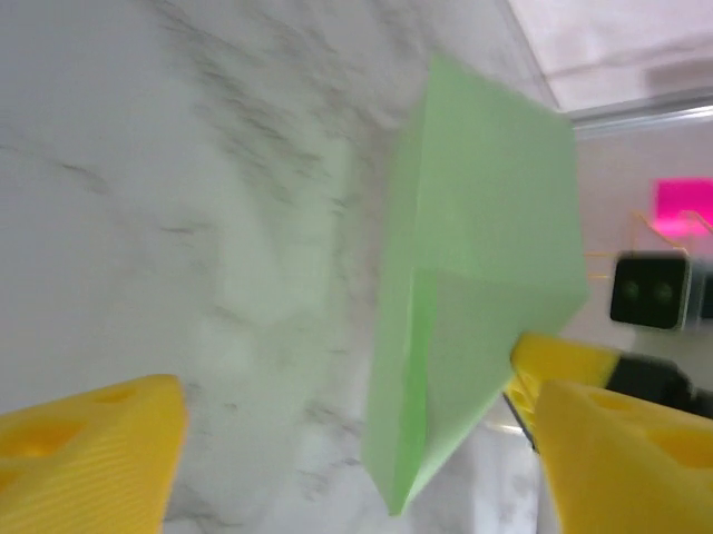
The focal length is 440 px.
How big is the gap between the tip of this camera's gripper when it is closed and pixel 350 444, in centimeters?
20.7

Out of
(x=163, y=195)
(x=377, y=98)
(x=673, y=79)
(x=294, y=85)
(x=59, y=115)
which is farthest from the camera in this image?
(x=673, y=79)

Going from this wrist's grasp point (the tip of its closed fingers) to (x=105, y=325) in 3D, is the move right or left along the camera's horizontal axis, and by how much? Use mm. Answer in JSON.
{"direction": "left", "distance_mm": 94}

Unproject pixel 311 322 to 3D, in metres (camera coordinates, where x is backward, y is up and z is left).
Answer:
(-0.252, -0.033, 0.025)

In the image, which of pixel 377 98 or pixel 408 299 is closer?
pixel 408 299

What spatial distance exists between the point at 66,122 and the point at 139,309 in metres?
0.072

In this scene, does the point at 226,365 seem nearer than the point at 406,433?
No

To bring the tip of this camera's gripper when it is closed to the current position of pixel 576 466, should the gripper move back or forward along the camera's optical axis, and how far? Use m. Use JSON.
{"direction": "back", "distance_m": 0.018}

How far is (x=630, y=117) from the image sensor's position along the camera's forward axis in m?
0.721

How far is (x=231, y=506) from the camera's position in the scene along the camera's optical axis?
8.20 inches

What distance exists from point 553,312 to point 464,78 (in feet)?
0.396

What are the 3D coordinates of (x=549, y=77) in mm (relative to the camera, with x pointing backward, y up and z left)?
(-663, 288, -299)

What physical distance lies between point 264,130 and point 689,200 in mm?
619

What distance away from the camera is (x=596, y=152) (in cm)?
75.4

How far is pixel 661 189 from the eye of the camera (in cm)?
61.0

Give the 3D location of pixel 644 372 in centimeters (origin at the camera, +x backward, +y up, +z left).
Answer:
(-18.0, -4.5, -12.1)

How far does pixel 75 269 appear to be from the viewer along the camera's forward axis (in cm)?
15.3

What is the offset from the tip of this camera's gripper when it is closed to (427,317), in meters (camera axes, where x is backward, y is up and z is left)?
(-0.081, 0.009, -0.028)

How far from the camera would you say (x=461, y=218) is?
0.190m

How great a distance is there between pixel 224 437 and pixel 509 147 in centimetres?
19.7

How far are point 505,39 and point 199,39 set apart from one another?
1.446ft

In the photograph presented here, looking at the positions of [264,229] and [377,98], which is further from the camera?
[377,98]

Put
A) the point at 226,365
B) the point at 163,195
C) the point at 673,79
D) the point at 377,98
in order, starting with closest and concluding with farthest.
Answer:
the point at 163,195
the point at 226,365
the point at 377,98
the point at 673,79

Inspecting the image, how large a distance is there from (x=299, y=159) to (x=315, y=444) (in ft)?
0.542

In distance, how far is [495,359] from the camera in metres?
0.185

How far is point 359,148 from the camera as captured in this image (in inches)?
11.27

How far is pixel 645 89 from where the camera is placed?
674 millimetres
